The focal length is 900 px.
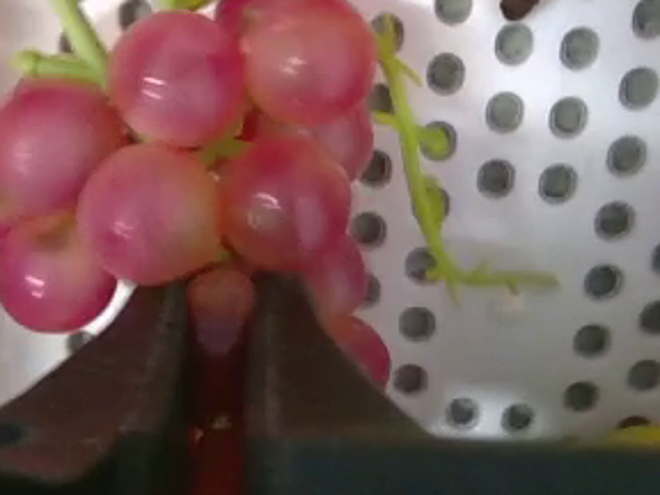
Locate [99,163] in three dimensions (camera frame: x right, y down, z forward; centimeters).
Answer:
(-3.1, -1.1, 11.8)

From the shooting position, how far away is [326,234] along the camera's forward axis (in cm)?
12.2

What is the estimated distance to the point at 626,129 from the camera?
0.508 ft

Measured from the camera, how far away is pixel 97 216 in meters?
0.115

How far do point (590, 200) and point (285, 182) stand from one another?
0.217ft

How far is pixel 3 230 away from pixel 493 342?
0.301 feet

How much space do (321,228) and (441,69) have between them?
0.152 feet

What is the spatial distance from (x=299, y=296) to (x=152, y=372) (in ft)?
0.098

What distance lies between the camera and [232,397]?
0.087m

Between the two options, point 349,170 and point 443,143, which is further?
point 443,143

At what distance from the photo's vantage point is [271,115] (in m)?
0.120

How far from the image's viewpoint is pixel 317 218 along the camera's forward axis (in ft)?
0.394

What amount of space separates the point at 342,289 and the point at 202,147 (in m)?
0.028

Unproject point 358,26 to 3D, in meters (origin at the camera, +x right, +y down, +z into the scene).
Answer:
(0.004, -0.030, 0.119)

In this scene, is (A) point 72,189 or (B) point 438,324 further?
(B) point 438,324

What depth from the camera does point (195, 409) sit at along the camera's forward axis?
10.3 cm

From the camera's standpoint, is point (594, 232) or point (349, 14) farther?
point (594, 232)

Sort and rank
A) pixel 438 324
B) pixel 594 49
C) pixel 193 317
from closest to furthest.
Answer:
pixel 193 317 < pixel 594 49 < pixel 438 324

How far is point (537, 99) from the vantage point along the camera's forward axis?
15.3 centimetres

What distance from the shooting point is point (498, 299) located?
0.169 meters

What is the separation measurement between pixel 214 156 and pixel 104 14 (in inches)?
1.84

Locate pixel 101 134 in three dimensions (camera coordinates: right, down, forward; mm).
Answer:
(-31, -15, 119)

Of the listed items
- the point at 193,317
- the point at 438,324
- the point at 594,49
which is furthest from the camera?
the point at 438,324
